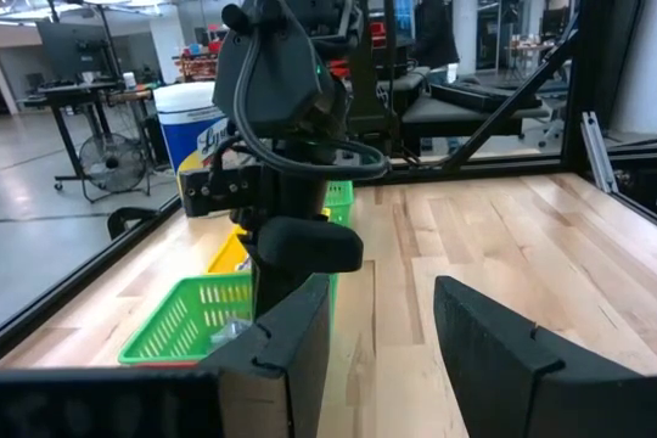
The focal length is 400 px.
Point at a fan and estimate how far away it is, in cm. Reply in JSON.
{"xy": [113, 159], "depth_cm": 349.6}
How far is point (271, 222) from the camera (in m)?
0.243
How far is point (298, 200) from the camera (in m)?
0.250
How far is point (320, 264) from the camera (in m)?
0.243
